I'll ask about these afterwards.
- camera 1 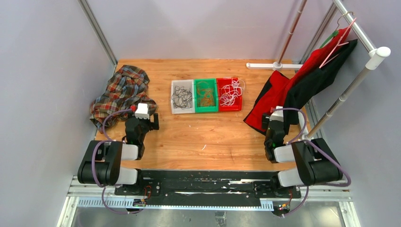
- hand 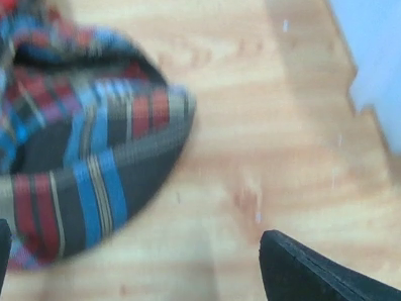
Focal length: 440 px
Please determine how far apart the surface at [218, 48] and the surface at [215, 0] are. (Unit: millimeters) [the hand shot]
37 mm
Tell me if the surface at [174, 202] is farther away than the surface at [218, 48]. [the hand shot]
No
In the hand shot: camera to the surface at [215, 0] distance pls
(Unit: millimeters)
273 mm
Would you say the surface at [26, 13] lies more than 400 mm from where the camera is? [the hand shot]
No
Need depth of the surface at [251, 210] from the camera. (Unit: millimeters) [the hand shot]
208 mm
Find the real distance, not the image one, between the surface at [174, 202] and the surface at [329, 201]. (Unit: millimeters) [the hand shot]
72 mm
